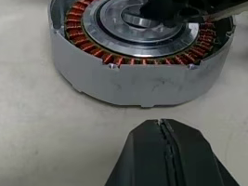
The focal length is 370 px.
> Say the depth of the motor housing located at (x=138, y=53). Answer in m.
about 0.165 meters
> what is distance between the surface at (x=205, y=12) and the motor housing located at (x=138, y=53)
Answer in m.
about 0.034 meters
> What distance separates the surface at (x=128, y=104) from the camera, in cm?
about 16.7 centimeters
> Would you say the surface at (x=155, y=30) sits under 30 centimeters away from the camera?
yes
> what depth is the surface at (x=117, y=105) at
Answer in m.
about 0.173 meters
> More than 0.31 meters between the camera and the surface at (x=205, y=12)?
no
